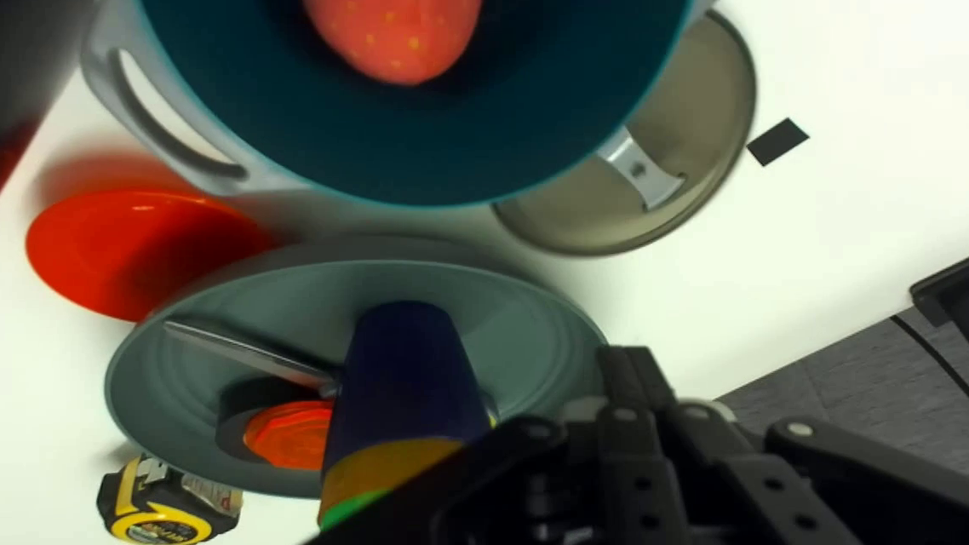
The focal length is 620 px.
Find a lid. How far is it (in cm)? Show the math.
Position in the image: (689, 145)
Opposite edges: (547, 250), (753, 66)
Size in pixels = sqrt((753 - 547)^2 + (250 - 66)^2) = 276 px
True size ≈ 11.5 cm
Distance from the camera = focal length * true size / size in pixels = 620 * 11.5 / 276 = 25.8 cm
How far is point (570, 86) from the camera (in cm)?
17.2
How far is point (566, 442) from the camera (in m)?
0.121
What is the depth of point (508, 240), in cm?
29.3
